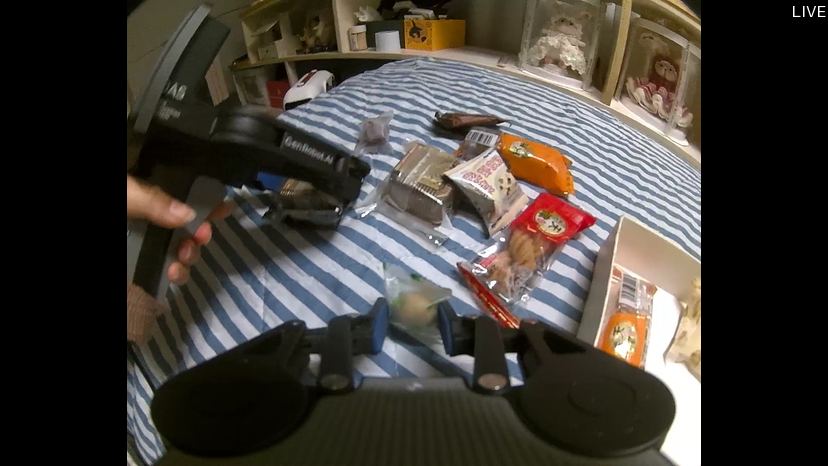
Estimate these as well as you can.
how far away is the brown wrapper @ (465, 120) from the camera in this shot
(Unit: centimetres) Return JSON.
{"answer_cm": 26.9}
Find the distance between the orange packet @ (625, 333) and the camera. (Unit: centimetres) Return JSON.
{"answer_cm": 13.1}
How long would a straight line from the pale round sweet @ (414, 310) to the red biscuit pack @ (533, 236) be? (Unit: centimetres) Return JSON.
{"answer_cm": 11.1}
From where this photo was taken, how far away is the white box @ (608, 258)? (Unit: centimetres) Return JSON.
{"answer_cm": 16.0}
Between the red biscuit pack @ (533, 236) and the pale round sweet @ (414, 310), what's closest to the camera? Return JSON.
{"answer": "pale round sweet"}
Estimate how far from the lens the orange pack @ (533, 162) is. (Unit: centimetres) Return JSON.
{"answer_cm": 23.3}
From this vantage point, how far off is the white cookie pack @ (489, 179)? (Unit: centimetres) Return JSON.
{"answer_cm": 20.5}
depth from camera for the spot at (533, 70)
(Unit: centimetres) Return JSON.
{"answer_cm": 41.6}
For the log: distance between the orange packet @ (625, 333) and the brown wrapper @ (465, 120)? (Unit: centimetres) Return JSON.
{"answer_cm": 25.6}
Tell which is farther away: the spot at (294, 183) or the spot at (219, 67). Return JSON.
{"answer": "spot at (219, 67)"}
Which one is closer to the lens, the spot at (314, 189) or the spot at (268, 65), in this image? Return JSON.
{"answer": "spot at (314, 189)"}
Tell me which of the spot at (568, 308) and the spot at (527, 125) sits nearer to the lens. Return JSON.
{"answer": "spot at (568, 308)"}
